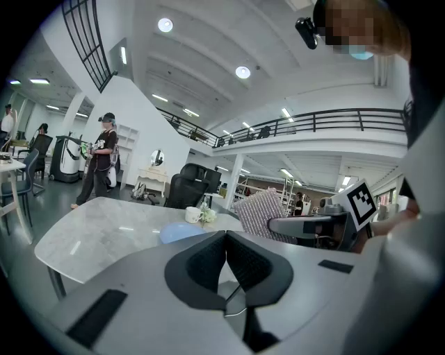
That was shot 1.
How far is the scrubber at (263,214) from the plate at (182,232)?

~0.504 m

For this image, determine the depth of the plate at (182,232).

About 0.515 m.

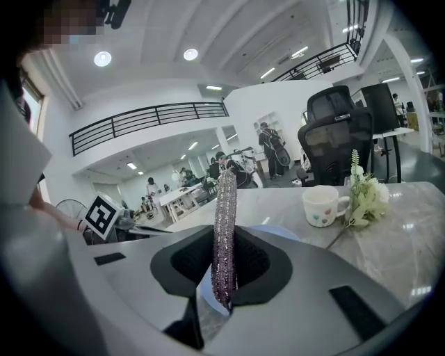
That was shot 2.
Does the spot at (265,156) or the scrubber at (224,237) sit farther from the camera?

The spot at (265,156) is deeper.

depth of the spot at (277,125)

Looks like 3.099 m.

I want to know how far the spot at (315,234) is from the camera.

About 0.207 m.

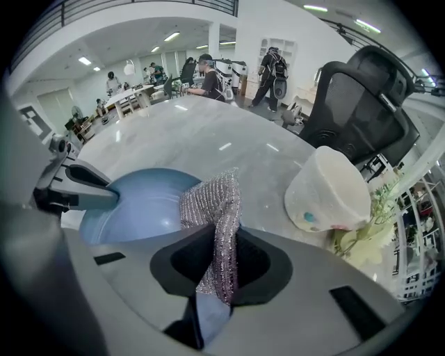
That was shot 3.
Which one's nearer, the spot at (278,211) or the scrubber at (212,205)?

The scrubber at (212,205) is closer.

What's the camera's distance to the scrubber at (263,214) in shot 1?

0.181 m.

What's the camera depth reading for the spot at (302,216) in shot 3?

I'd estimate 0.112 m.

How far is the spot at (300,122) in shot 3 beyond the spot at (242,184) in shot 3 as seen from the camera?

My estimate is 1.845 m.

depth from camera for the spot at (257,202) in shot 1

I'd say 0.190 m.

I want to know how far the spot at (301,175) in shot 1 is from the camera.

That's 4.482 m.

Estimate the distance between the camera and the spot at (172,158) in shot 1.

Looks like 3.535 m.

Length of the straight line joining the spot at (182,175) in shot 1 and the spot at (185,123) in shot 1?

About 5.268 m, straight-line.

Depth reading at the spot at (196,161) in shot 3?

I'd estimate 0.200 m.

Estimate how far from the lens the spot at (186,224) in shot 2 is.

About 0.576 m from the camera.

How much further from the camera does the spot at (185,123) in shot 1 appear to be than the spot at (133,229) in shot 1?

Looks like 4.663 m.

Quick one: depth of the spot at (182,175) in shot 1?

The depth is 1.024 m.

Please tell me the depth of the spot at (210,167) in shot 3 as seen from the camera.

Depth: 0.193 m.

